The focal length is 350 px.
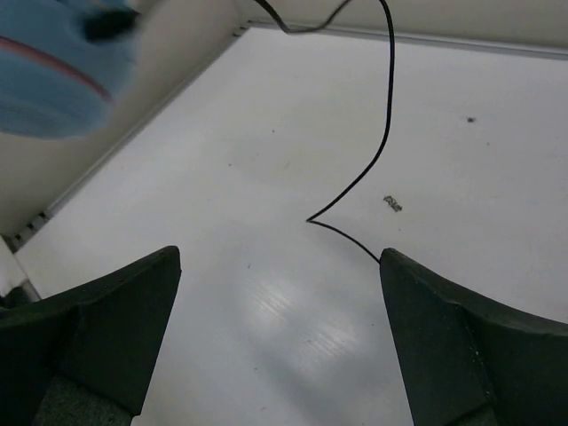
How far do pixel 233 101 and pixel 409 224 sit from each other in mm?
427

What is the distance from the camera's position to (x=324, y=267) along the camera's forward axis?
41.6 cm

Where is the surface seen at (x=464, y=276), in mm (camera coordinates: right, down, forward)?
(179, 69, 360)

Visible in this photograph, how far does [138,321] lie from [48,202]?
764mm

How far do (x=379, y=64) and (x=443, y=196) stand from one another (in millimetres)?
298

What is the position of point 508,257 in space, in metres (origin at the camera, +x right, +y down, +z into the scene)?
(0.224, 0.049, 0.355)

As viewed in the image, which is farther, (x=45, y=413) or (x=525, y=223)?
(x=525, y=223)

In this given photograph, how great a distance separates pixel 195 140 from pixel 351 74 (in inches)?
11.98

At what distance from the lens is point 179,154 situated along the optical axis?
0.631 m

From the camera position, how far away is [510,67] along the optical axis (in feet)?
1.639

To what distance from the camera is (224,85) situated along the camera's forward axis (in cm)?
71.5

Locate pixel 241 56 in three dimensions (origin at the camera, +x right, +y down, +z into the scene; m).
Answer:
(-0.110, -0.338, 0.761)

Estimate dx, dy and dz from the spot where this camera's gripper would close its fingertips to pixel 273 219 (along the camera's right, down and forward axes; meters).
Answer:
(-0.019, -0.007, 0.332)

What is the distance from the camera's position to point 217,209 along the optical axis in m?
0.525

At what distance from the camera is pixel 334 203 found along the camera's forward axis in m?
0.462

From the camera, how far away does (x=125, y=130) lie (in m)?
0.782

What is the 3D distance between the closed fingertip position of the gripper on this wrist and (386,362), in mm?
249

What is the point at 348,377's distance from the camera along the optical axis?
1.120ft

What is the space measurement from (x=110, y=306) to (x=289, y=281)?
33.6 cm

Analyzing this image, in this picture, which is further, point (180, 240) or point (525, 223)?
point (180, 240)

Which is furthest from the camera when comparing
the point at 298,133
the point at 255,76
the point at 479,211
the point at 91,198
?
the point at 255,76

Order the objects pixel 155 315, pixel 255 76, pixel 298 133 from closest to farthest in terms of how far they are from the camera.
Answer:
pixel 155 315 → pixel 298 133 → pixel 255 76

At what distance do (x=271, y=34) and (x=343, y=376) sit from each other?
716mm

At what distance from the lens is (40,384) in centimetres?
6.8

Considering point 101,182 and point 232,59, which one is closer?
point 101,182

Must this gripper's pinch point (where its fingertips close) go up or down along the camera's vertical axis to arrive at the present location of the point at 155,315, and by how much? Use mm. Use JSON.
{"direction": "down", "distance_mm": 18}

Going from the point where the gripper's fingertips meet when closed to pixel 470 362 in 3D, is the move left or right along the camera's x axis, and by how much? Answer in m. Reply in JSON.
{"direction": "right", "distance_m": 0.044}
